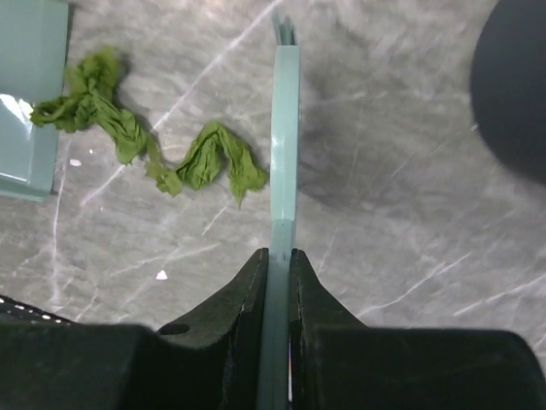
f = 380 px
sensor-to-point at (33,199) distance	0.298 m
depth reading for the thin teal sweeper at (285,143)	0.138 m
distance between the paper scraps at (122,123) and the point at (247,196)	0.101 m
depth to the paper scraps at (122,123)	0.272 m
the point at (174,226) depth estimate	0.299 m
